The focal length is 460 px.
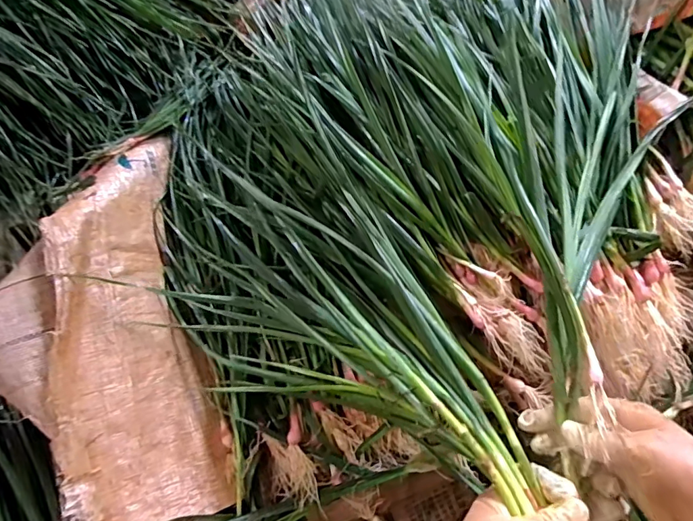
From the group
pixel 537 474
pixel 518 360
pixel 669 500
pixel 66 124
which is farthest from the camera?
pixel 66 124

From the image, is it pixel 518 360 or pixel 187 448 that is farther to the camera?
pixel 187 448

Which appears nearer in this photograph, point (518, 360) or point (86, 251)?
point (518, 360)

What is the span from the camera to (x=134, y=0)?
2.343 ft

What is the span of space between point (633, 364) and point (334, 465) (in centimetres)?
33.3

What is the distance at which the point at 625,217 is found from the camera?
0.48 m

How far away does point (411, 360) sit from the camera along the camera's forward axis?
1.291ft

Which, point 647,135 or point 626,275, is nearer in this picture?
point 626,275

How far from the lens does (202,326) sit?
552 mm

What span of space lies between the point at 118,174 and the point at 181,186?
0.07 m

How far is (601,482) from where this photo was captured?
1.053 ft

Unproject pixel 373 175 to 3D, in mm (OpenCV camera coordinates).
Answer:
(30, -88, 484)

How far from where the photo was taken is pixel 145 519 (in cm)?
46.8

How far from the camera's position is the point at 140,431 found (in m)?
0.50

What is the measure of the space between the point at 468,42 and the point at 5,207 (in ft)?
1.94

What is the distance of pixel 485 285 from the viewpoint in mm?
465

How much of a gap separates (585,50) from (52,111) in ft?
2.22

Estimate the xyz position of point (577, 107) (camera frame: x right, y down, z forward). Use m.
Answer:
(0.266, -0.175, 0.517)

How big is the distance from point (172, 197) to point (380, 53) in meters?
0.33

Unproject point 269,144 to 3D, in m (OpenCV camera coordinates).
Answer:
(-0.093, -0.144, 0.593)

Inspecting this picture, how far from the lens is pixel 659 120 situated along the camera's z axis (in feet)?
1.64

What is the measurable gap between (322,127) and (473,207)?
0.18 metres

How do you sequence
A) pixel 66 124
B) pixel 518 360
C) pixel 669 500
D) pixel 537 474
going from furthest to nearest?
pixel 66 124 > pixel 518 360 > pixel 537 474 > pixel 669 500
